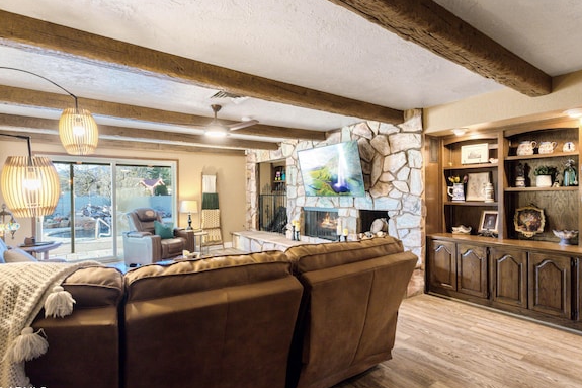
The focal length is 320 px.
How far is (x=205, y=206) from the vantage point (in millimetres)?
7591

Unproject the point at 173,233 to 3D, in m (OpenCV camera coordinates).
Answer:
(-2.26, 0.76, 6.28)

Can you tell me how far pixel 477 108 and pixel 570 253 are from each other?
1.73 metres

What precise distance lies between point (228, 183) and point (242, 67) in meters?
5.35

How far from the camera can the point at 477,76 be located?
2948 millimetres

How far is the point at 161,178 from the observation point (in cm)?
723

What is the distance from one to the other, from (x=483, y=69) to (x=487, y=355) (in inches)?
90.0

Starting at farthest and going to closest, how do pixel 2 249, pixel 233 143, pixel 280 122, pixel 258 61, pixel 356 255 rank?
1. pixel 233 143
2. pixel 280 122
3. pixel 2 249
4. pixel 258 61
5. pixel 356 255

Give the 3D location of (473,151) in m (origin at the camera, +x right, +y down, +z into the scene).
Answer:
(2.37, -0.55, 4.12)

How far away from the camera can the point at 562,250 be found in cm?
307

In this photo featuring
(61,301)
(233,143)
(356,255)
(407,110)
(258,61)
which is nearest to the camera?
(61,301)

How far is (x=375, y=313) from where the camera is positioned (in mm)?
2212

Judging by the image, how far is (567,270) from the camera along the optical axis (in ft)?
9.97

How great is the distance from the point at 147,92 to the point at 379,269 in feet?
9.91

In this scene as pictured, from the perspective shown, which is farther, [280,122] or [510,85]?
[280,122]

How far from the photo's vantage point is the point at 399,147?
4371 mm

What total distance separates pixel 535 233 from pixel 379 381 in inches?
110

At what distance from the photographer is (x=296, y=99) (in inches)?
129

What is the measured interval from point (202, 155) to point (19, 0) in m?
5.80

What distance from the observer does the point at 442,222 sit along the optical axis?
4423 mm

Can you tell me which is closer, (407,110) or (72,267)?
(72,267)

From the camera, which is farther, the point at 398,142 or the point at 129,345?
the point at 398,142

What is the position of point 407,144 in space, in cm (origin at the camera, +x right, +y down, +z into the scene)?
(155, -66, 426)
